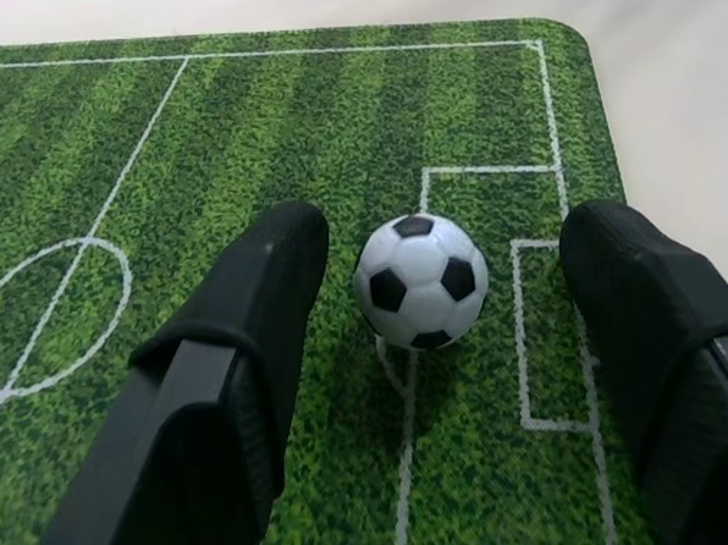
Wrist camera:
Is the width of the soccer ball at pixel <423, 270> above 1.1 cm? yep
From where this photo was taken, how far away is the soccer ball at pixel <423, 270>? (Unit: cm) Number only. 9.5
